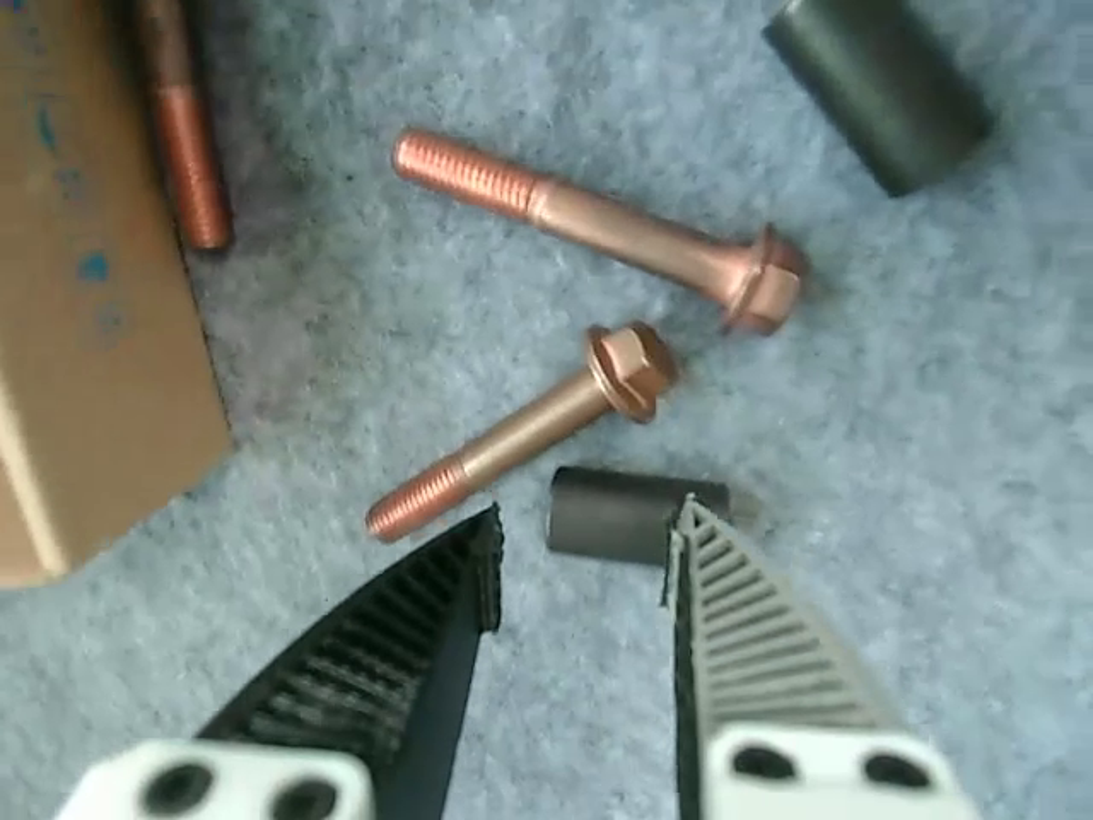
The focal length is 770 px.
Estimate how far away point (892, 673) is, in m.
0.162
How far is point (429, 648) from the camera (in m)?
0.098
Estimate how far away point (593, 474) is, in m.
0.151
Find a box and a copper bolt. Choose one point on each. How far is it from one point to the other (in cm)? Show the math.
Box: at (111, 414), depth ~ 13.6 cm
Copper bolt: at (753, 281), depth ~ 12.7 cm
Offset in the image plane ~ 11.3 cm
Depth offset = 13.6 - 12.7 = 0.9 cm
Total distance = sqrt(offset in the image plane**2 + depth offset**2) = sqrt(11.3**2 + 0.9**2) = 11.3 cm
